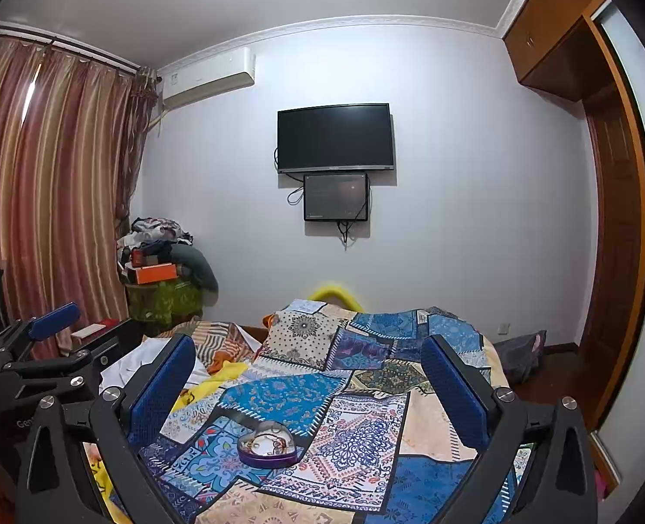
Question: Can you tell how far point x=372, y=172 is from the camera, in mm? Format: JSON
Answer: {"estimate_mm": 1588}

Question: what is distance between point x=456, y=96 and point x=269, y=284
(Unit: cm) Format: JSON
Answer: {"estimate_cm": 186.1}

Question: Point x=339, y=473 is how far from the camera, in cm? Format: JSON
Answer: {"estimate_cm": 29.9}

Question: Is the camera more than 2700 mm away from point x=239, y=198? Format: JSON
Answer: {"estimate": false}

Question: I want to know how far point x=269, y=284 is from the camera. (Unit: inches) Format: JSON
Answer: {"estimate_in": 72.4}

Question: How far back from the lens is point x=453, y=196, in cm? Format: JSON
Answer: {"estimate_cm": 150.5}

